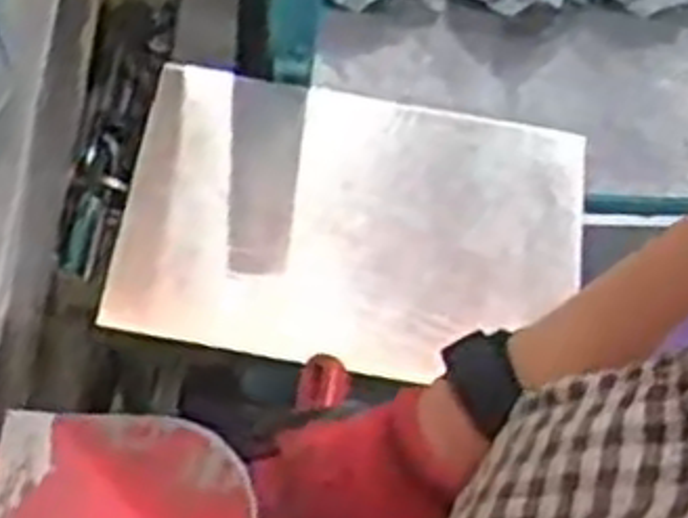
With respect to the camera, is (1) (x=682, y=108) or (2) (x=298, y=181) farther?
(1) (x=682, y=108)

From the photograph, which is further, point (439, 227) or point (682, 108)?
point (682, 108)

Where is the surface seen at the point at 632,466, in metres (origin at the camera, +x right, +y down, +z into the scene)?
(0.061, 0.044, 0.286)

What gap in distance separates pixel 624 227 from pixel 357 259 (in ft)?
1.063

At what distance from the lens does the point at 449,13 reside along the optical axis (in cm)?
131.3

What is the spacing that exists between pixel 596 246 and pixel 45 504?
693mm

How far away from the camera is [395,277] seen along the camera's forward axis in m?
0.947

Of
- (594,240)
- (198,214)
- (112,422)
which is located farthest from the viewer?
(594,240)

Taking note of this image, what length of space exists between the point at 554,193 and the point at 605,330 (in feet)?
1.503

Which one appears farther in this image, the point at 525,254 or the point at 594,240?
the point at 594,240

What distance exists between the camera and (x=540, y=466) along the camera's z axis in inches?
12.01

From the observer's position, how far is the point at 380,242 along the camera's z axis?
95.4cm

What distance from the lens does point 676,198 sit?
3.960 feet

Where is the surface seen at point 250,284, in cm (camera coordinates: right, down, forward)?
(-6.5, 1.8, 92.4)

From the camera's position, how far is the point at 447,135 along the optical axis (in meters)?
0.980

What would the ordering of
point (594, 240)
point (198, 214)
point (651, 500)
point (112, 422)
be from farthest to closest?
1. point (594, 240)
2. point (198, 214)
3. point (112, 422)
4. point (651, 500)

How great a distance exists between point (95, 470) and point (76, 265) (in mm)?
438

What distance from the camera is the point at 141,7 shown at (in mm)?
1129

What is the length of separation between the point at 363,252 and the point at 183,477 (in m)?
0.382

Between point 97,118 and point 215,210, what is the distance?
0.166m

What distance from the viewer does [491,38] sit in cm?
129.1

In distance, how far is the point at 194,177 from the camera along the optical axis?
3.092ft

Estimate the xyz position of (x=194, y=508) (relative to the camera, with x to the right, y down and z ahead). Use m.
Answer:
(-0.065, 0.107, 0.573)
